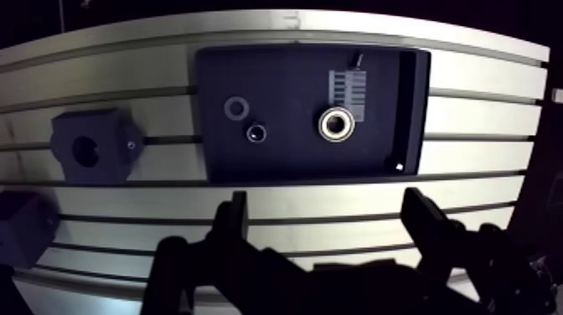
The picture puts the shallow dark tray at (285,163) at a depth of 32.1 cm.
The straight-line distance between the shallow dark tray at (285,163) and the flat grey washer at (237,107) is 7.4 cm.
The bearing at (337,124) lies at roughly 30.3 cm from the camera.
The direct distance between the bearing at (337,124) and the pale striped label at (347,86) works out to 3.8 cm.
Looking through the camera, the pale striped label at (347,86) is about 29.0 cm away.
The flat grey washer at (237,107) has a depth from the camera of 29.6 cm.
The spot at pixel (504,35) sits 27.1 cm from the camera.
